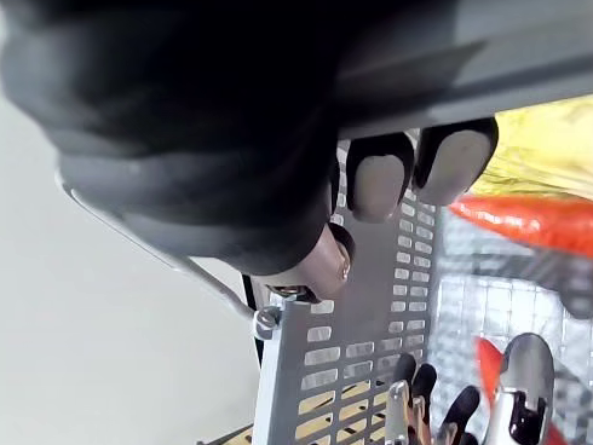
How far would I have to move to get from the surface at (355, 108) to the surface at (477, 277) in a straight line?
About 30.7 cm.

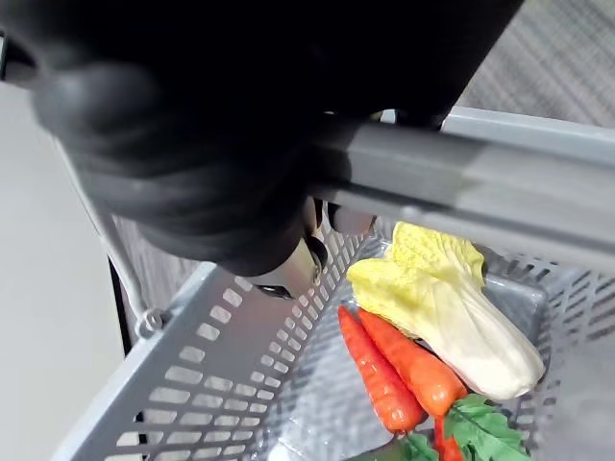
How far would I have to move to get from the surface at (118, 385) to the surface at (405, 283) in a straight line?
About 23.6 cm.

